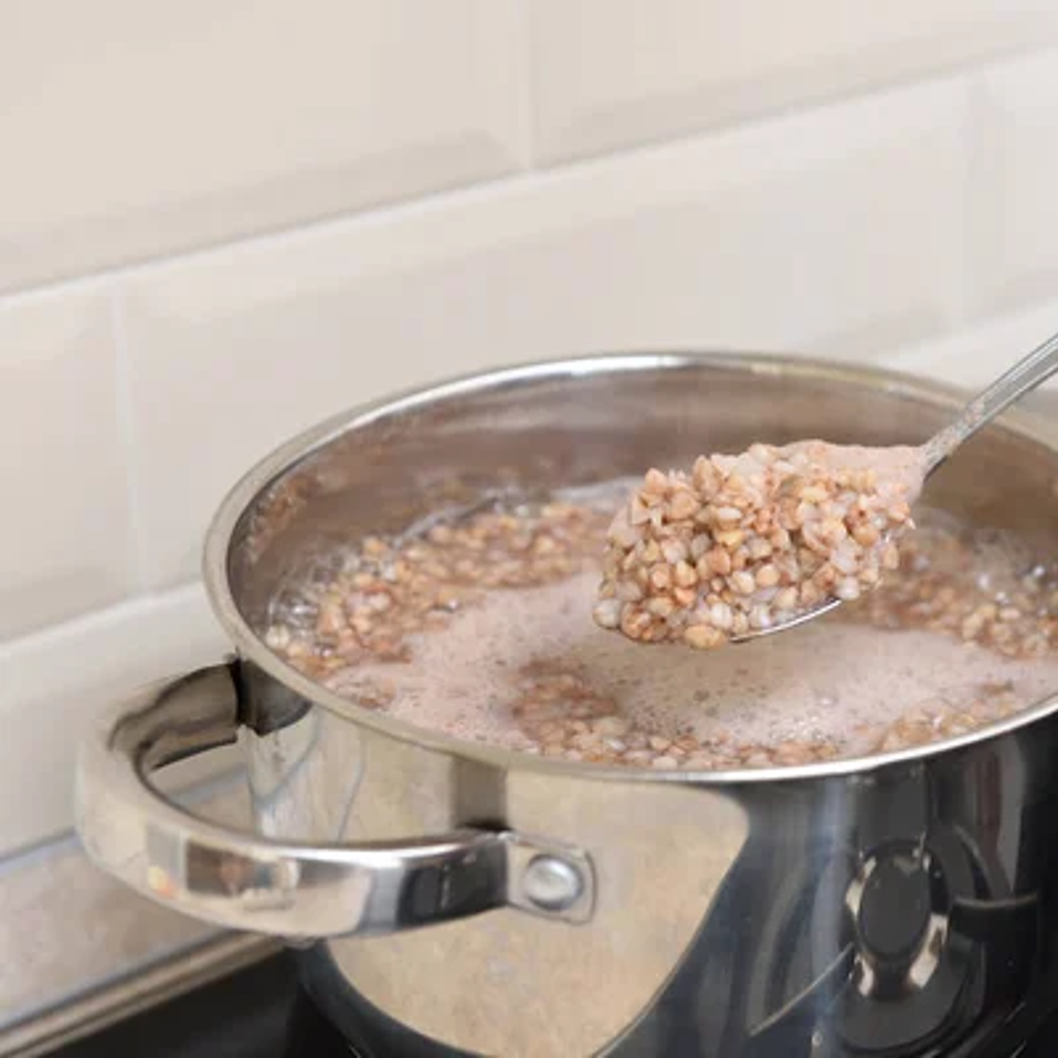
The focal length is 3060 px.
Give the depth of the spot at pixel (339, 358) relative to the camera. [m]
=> 0.695 m
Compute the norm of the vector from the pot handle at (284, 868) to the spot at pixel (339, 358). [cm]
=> 18.9 cm
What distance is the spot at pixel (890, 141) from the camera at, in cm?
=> 79.6 cm
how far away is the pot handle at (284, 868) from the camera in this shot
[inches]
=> 21.0 in
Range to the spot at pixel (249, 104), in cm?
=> 65.4 cm
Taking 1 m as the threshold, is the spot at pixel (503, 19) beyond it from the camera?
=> No
